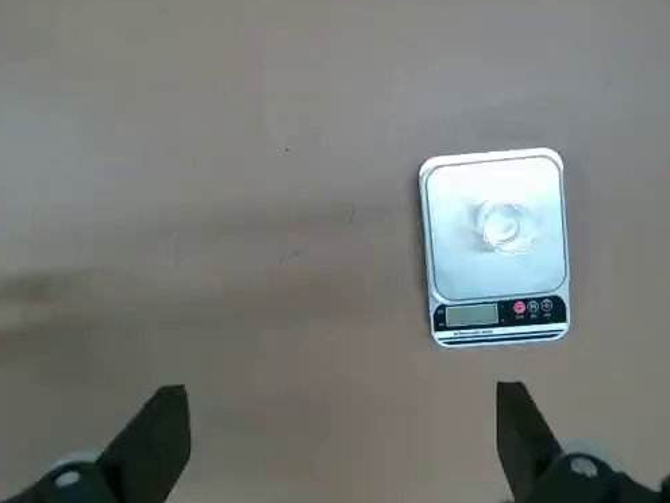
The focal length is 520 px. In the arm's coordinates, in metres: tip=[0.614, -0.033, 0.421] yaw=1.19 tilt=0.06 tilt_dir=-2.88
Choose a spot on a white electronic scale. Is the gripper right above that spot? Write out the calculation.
White electronic scale: at (495, 246)
Spot straight below the gripper: (382, 226)
Gap right in the image ≈ 0.115 m
Gap up in the image ≈ -0.018 m
Image right, in the arm's axes = (cos(yaw), sin(yaw)) = (cos(1.19), sin(1.19)) = (0.372, 0.928)
Image up, in the arm's axes = (-sin(yaw), cos(yaw)) = (-0.928, 0.372)
Move = gap right × image right + gap up × image up = 0.115 × (0.372, 0.928) + (-0.018) × (-0.928, 0.372) = (0.059, 0.100) m
Target = tip + move = (0.614, -0.033) + (0.059, 0.100) = (0.673, 0.067) m
Distance to move = √(0.059² + 0.100²) = 0.116 m
Lined up (within 0.02 m)? 0.116 ≥ 0.02, so no
